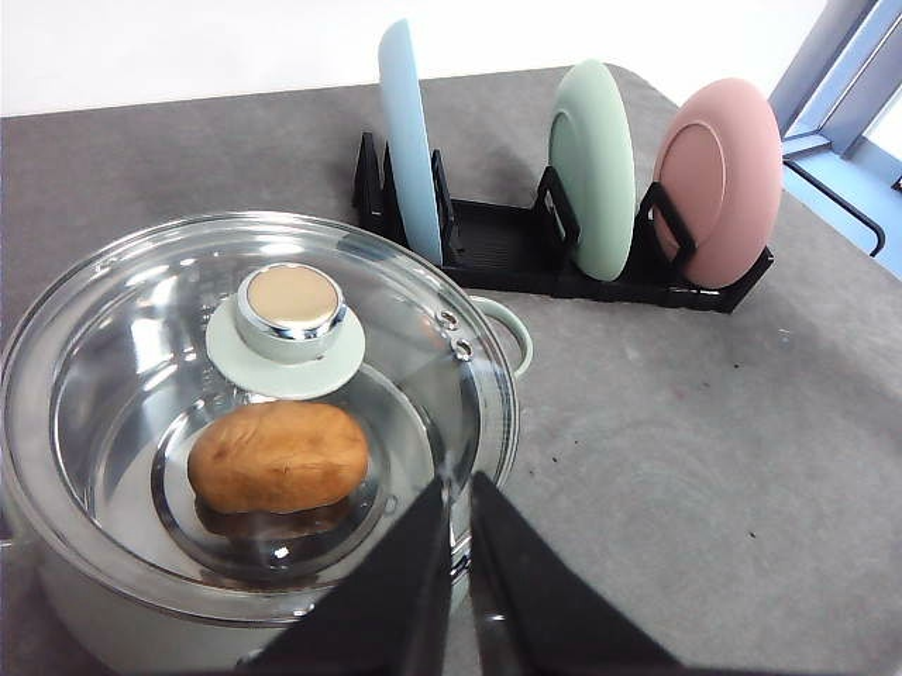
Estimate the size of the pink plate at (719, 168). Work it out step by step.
Real size ~ 17.2 cm
Edge pixels: (696, 93), (751, 264)
Size in the image = sqrt((751 - 696)**2 + (264 - 93)**2) = 180 px
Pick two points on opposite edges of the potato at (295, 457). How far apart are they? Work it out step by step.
Real size ~ 9.2 cm
Edge pixels: (189, 457), (367, 457)
Size in the image = 367 - 189 = 178 px
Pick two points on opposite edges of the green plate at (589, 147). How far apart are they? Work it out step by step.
Real size ~ 19.0 cm
Edge pixels: (583, 63), (600, 279)
Size in the image = sqrt((600 - 583)**2 + (279 - 63)**2) = 217 px
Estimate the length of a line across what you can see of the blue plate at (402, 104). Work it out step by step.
Real size ~ 2.9 cm
Edge pixels: (390, 146), (427, 141)
Size in the image = sqrt((427 - 390)**2 + (146 - 141)**2) = 37 px
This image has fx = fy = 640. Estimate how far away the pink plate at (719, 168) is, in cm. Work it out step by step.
Depth = focal length * real size / size in the image = 640 * 17.2 / 180 = 61.2 cm
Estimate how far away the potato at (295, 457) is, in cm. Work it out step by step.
Depth = focal length * real size / size in the image = 640 * 9.2 / 178 = 33.1 cm
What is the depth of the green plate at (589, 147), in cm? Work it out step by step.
Depth = focal length * real size / size in the image = 640 * 19.0 / 217 = 56.0 cm
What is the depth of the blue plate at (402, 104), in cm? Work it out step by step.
Depth = focal length * real size / size in the image = 640 * 2.9 / 37 = 50.2 cm
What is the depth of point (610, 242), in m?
0.562
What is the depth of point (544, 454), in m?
0.502
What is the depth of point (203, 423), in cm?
40.1
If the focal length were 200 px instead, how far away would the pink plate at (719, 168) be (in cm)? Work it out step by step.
Depth = focal length * real size / size in the image = 200 * 17.2 / 180 = 19.1 cm
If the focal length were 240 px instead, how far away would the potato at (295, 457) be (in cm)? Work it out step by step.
Depth = focal length * real size / size in the image = 240 * 9.2 / 178 = 12.4 cm
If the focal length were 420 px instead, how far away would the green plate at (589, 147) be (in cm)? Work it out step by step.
Depth = focal length * real size / size in the image = 420 * 19.0 / 217 = 36.8 cm
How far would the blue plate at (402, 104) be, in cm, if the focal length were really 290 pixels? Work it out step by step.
Depth = focal length * real size / size in the image = 290 * 2.9 / 37 = 22.7 cm
